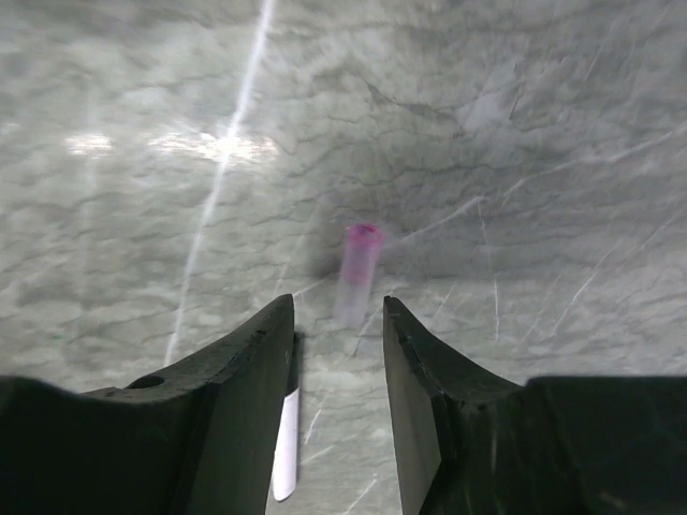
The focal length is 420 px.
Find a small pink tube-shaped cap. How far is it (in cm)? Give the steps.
Location: (363, 236)
Endpoints: (341, 272), (372, 278)
Size in the image = sqrt((372 - 341)**2 + (278 - 272)**2) = 32 px
True size ~ 1.2 cm
Distance = focal length * true size / size in the image = 420 * 1.2 / 32 = 15.8 cm
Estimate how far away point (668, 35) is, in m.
0.117
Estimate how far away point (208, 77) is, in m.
0.125
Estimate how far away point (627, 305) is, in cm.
16.8
